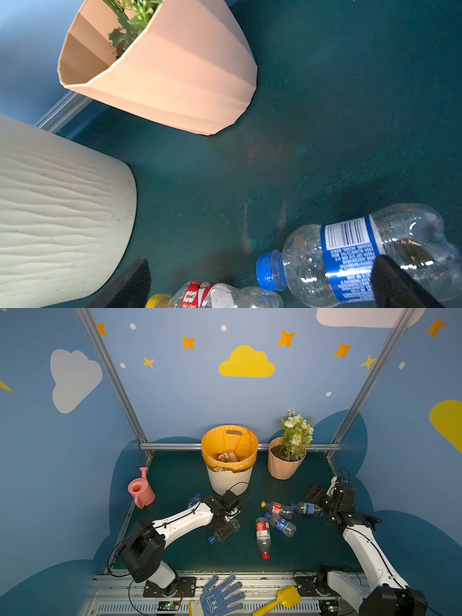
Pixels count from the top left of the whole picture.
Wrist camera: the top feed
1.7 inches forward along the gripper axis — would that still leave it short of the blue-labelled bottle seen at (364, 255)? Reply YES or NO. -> YES
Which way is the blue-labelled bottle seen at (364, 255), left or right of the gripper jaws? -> Right, no doubt.
